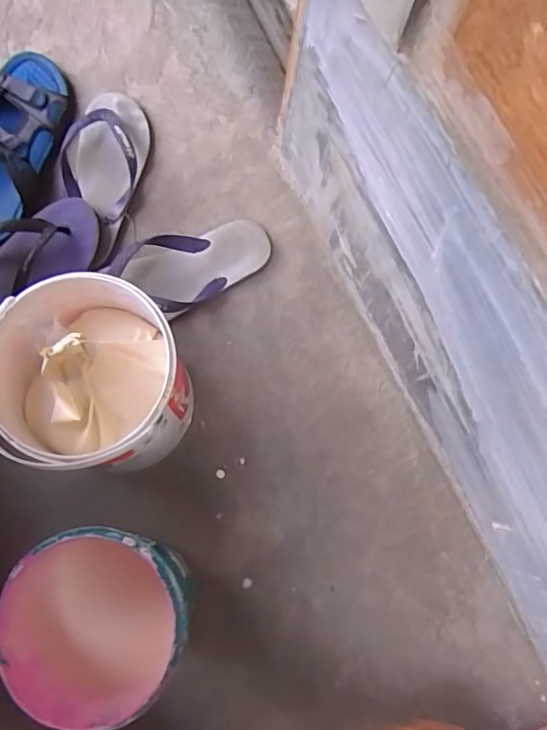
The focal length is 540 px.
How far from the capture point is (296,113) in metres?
0.633

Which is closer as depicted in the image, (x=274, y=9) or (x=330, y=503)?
(x=330, y=503)

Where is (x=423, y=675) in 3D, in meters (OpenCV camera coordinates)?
(0.163, 0.340, 0.582)

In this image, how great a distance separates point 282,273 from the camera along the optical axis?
0.699 m

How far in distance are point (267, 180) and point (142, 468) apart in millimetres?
411

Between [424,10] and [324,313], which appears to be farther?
[324,313]

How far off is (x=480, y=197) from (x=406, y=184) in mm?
98

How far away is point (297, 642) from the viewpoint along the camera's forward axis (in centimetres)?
58.8

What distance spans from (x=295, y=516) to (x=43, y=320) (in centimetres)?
35.8

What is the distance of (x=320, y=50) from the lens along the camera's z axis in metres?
0.539

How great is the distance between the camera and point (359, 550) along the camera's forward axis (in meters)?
0.621

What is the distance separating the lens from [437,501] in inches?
25.08

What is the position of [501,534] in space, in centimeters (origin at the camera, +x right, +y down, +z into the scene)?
(23.7, 17.8, 56.7)

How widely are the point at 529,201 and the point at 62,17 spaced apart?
74.0 centimetres

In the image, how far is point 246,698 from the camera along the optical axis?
22.27 inches

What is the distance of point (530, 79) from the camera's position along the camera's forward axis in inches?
13.66

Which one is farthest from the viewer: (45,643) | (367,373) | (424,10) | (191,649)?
(367,373)

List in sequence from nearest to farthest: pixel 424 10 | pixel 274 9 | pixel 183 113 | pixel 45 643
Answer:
pixel 424 10 < pixel 45 643 < pixel 183 113 < pixel 274 9

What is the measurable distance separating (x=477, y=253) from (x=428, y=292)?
8.8cm

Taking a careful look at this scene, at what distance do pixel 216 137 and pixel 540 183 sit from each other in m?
0.482

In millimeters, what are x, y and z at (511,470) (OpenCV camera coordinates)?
(219, 99, 507)

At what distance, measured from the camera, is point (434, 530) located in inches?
24.77

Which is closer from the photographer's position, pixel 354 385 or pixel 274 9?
pixel 354 385
